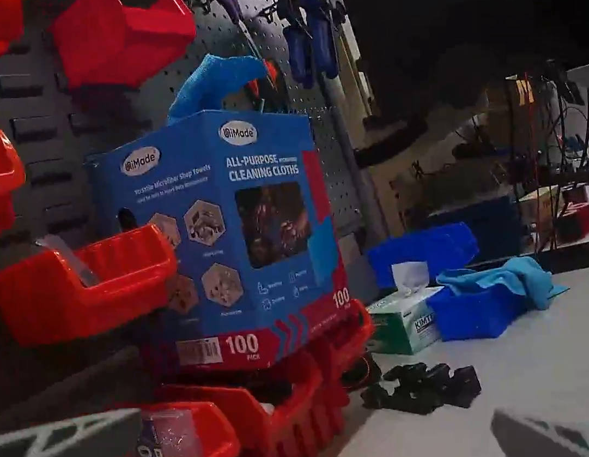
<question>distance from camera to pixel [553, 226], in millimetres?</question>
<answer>It's 1193 millimetres away.</answer>
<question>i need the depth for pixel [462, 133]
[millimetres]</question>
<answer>Close to 2091 millimetres.</answer>
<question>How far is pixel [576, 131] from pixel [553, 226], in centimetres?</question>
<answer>Roughly 141.7 centimetres.</answer>
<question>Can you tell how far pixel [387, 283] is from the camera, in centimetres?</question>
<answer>Close to 100.2 centimetres.</answer>
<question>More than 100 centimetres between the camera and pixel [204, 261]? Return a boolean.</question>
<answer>false</answer>
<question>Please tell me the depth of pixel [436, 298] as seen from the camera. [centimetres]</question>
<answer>Approximately 83.8 centimetres.</answer>
